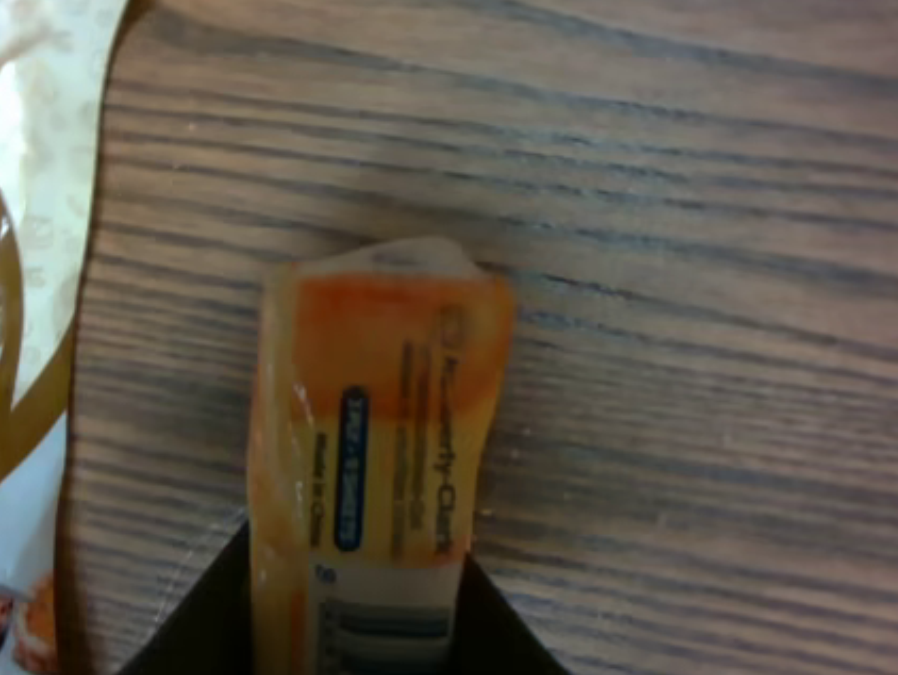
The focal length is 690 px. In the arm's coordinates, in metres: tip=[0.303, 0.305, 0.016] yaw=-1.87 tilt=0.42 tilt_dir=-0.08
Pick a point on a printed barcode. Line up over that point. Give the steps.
Printed barcode: pixel (381, 641)
Going straight down, the gripper lands at: (352, 555)
Offset right in the image ~ 0.005 m
Offset up in the image ~ 0.003 m
Image right, in the arm's axes = (cos(yaw), sin(yaw)) = (cos(-1.87), sin(-1.87)) = (-0.295, -0.956)
Image up, in the arm's axes = (-sin(yaw), cos(yaw)) = (0.956, -0.295)
Move = offset right * image right + offset up * image up = 0.005 * (-0.295, -0.956) + 0.003 * (0.956, -0.295) = (0.001, -0.006) m
New position = tip + move = (0.303, 0.305) + (0.001, -0.006) = (0.304, 0.299) m
Length of the move = sqrt(0.001**2 + (-0.006)**2) = 0.006 m
Lined up before moving (within 0.02 m)? 0.006 < 0.02, so yes
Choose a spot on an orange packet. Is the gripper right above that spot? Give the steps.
Orange packet: pixel (386, 318)
Going straight down, the gripper lands at: (352, 555)
Offset right in the image ~ 0.006 m
Offset up in the image ~ 0.034 m
Image right, in the arm's axes = (cos(yaw), sin(yaw)) = (cos(-1.87), sin(-1.87)) = (-0.295, -0.956)
Image up, in the arm's axes = (-sin(yaw), cos(yaw)) = (0.956, -0.295)
Move = offset right * image right + offset up * image up = 0.006 * (-0.295, -0.956) + 0.034 * (0.956, -0.295) = (0.031, -0.016) m
New position = tip + move = (0.303, 0.305) + (0.031, -0.016) = (0.334, 0.289) m
Length of the move = sqrt(0.031**2 + (-0.016)**2) = 0.035 m
Lined up (within 0.02 m)? 0.035 >= 0.02, so no
